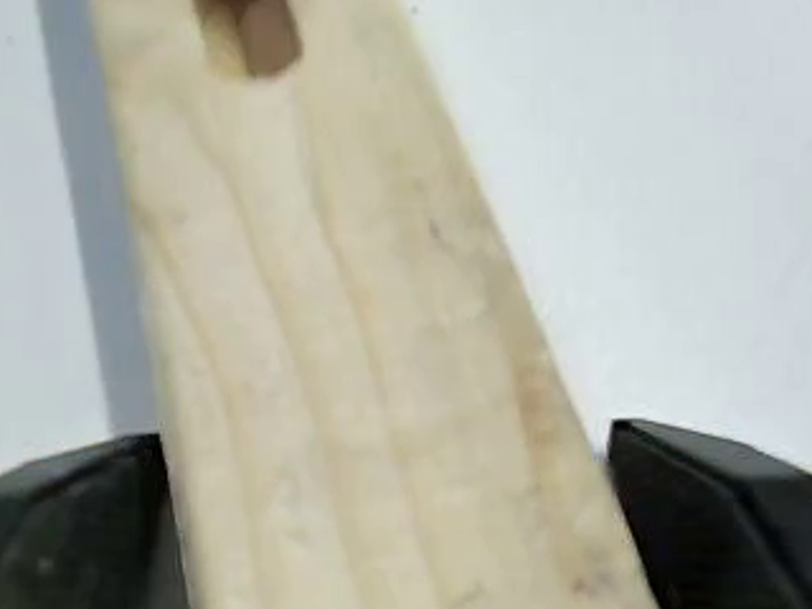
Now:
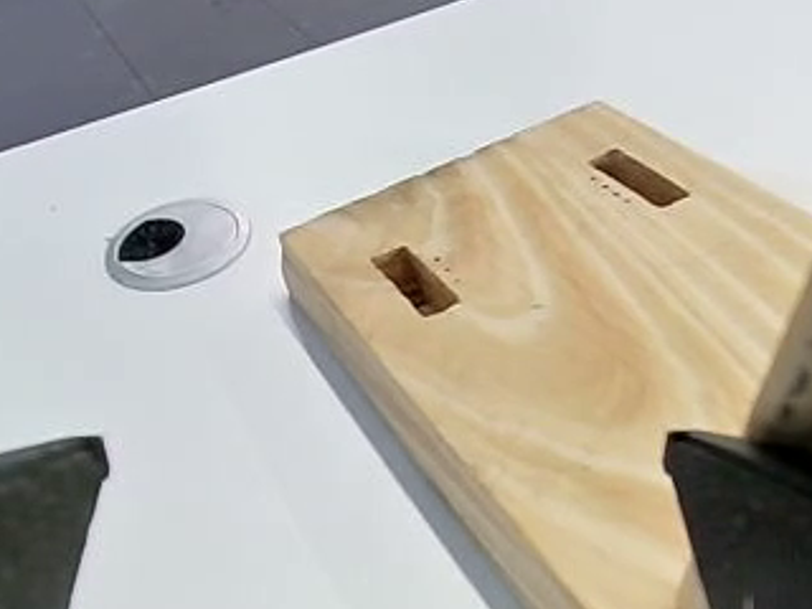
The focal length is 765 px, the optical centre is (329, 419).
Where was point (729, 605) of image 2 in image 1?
on the gripper
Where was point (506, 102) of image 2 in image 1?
out of view
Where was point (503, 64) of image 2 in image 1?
out of view
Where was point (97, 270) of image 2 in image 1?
out of view
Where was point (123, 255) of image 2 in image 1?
out of view
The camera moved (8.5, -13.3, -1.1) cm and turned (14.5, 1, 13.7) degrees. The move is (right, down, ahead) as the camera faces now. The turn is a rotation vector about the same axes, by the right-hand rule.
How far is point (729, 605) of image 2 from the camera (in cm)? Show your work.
Same point in image 1: it moves with the camera, so can't triangulate
Estimated depth ≈ 8.2 cm
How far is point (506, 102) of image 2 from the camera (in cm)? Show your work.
Same point in image 1: out of view, so can't triangulate
Estimated depth ≈ 39.0 cm
